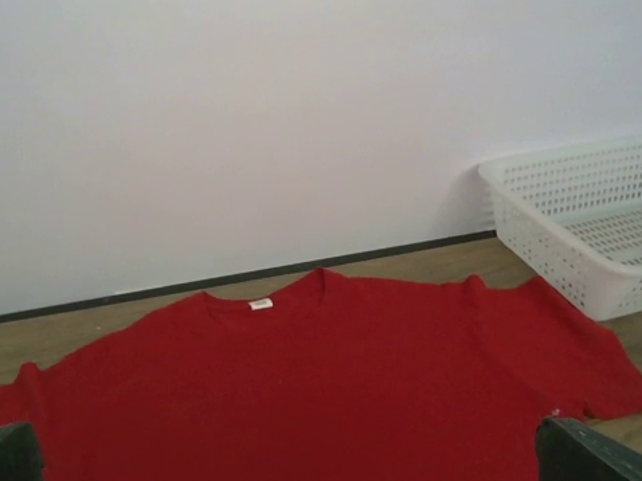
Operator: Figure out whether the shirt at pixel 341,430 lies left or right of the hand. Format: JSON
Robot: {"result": "right"}
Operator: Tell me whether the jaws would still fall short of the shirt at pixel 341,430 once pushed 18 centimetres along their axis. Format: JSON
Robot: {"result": true}
